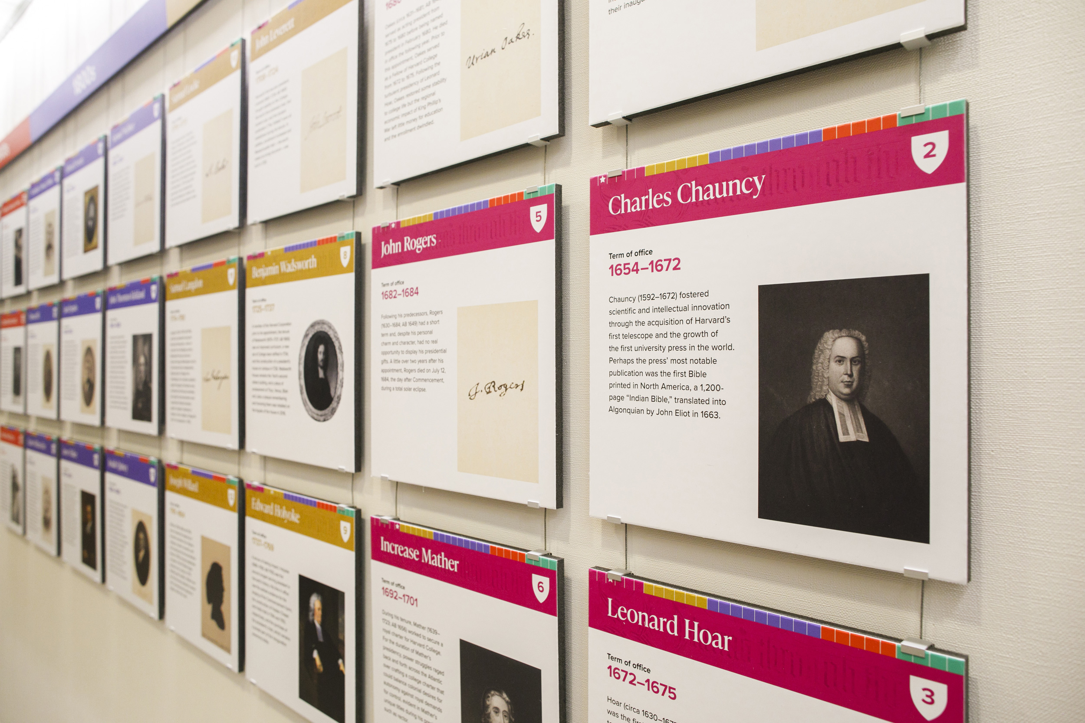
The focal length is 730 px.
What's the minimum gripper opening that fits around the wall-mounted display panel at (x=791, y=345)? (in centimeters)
28.0
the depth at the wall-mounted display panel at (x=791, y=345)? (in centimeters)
49.1
